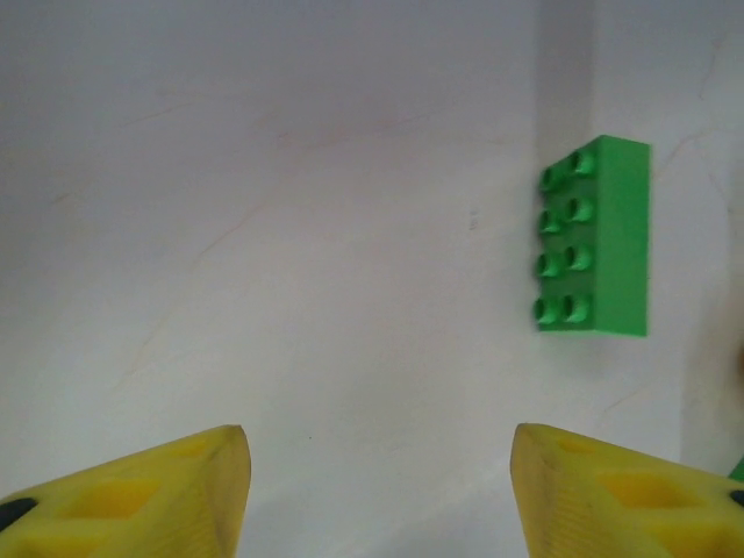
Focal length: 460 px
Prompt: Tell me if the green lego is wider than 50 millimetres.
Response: Nope

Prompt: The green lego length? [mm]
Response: Approximately 62 millimetres

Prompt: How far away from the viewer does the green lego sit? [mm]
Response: Approximately 143 millimetres

